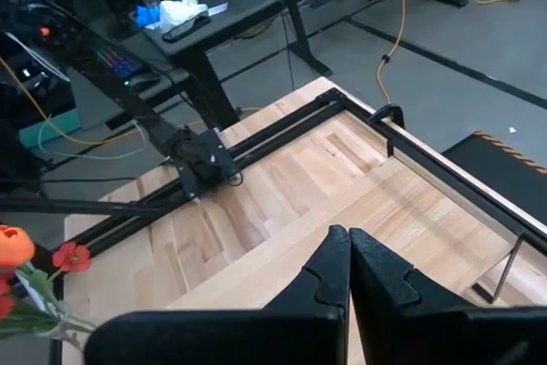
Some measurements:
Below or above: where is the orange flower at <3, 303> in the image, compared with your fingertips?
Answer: In the image, the orange flower at <3, 303> is below the fingertips.
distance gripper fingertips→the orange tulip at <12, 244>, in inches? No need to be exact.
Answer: 15 inches, roughly.
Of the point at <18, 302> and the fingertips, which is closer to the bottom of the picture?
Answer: The point at <18, 302> is nearer the bottom of the picture than the fingertips.
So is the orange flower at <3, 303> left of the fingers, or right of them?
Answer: left
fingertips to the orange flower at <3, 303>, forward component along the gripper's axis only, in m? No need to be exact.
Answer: 0.16 metres more.
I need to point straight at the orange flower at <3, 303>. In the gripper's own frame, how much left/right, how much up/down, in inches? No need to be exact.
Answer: It's 13 inches left and 7 inches down in the gripper's frame.
